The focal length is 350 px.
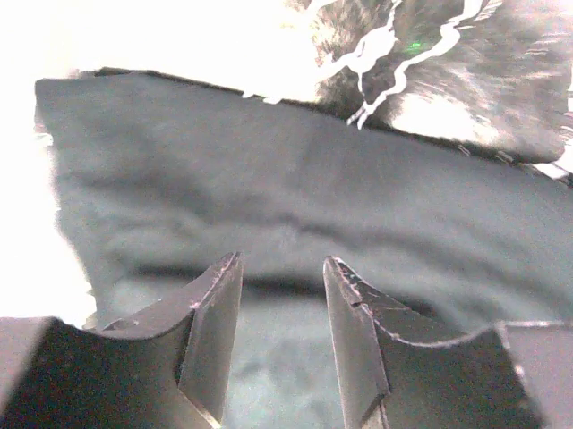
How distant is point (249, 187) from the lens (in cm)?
19.7

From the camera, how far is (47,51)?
18.0 centimetres

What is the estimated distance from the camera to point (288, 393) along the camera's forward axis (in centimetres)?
27.8

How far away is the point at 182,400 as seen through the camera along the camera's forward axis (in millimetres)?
76

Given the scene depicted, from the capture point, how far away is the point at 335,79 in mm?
161

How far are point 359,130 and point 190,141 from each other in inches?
3.57

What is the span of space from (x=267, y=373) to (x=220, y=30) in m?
0.238

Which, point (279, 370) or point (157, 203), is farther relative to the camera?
point (279, 370)

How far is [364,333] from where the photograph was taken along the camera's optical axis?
84 mm

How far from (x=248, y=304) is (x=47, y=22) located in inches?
7.43

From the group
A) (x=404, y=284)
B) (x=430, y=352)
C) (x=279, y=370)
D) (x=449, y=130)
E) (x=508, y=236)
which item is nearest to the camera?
(x=430, y=352)

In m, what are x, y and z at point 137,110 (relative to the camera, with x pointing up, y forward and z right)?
(0.058, 0.187, -0.081)

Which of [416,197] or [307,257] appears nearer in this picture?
[416,197]

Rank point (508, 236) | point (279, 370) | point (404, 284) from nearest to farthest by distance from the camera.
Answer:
1. point (508, 236)
2. point (404, 284)
3. point (279, 370)

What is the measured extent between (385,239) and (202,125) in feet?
0.388

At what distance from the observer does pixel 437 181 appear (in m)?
0.176

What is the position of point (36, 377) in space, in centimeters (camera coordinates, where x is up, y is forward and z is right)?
(-1.6, 3.4, -2.5)

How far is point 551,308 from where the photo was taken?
199 mm

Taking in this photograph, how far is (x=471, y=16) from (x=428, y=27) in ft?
0.054

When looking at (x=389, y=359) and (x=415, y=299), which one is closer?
(x=389, y=359)

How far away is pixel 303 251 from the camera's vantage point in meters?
0.209

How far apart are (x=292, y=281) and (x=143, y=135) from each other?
12.2 cm

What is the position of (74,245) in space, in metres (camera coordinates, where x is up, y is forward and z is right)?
(-0.020, 0.247, -0.152)
